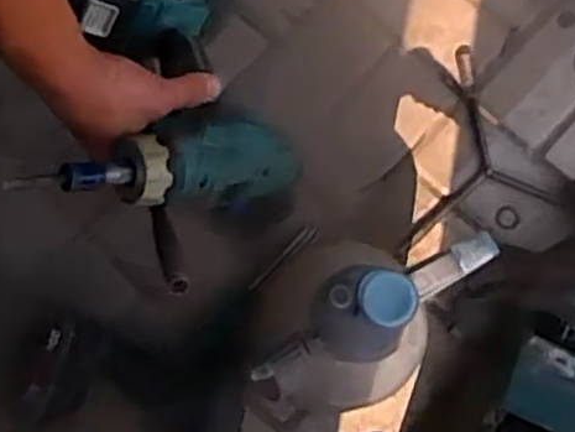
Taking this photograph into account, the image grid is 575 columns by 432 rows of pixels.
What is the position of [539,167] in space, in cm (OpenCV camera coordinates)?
(27.4, -5.3, 91.9)

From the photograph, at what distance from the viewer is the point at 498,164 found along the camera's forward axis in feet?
3.005

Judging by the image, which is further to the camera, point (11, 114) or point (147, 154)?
point (11, 114)

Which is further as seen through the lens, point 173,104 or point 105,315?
point 105,315

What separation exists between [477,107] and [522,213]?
0.414ft

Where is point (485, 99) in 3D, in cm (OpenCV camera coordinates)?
(22.0, -13.0, 93.2)

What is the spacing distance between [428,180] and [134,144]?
18.36 inches

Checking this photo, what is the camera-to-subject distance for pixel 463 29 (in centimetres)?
95.5

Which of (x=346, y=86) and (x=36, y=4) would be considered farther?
(x=346, y=86)

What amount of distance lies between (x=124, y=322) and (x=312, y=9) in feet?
1.363

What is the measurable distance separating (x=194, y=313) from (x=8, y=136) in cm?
28.7

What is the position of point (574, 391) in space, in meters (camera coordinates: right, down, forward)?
(0.253, 0.154, 0.759)

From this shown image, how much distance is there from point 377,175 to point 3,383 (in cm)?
45.5

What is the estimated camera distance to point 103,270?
86.0 cm

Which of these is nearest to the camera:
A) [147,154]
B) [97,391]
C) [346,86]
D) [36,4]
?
[36,4]

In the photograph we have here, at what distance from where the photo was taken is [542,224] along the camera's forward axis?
2.962ft

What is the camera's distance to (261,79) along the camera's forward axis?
925mm

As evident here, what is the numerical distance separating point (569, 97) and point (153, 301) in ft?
1.689

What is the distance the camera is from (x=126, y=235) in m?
0.867

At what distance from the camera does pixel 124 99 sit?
525 mm

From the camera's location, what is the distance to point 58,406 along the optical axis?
0.786m

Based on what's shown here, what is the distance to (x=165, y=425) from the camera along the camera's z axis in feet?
2.715

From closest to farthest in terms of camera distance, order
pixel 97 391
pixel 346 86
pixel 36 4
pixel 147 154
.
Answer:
pixel 36 4 → pixel 147 154 → pixel 97 391 → pixel 346 86
